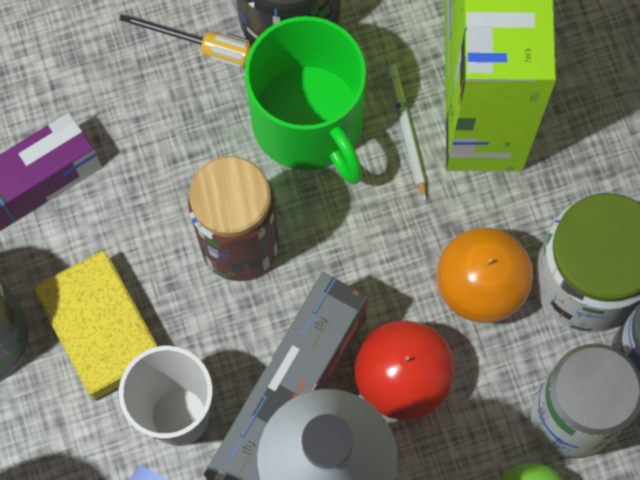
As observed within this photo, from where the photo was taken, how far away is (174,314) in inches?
49.70

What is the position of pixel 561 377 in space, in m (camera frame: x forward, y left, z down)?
(1.123, -0.170, 0.097)

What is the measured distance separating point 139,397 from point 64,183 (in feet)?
0.645

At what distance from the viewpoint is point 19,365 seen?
1252mm

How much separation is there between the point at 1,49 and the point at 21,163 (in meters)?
0.129

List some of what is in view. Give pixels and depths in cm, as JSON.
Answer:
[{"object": "cup", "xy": [167, 395], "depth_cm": 124.1}, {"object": "jar", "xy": [234, 218], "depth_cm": 113.9}]

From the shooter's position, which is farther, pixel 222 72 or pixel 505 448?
pixel 222 72

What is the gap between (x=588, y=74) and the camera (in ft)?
4.315

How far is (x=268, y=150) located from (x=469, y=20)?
0.240 m

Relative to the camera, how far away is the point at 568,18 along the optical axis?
132.9 cm

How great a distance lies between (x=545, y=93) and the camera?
1.123m

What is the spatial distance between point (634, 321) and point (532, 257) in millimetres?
146

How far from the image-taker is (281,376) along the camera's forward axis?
3.818ft

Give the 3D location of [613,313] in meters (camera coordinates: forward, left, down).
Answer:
(1.192, -0.220, 0.055)

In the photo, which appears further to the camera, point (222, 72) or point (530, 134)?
point (222, 72)

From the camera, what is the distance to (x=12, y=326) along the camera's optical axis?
119.1 centimetres

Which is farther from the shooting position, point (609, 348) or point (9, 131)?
point (9, 131)

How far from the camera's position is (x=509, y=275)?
3.943 ft
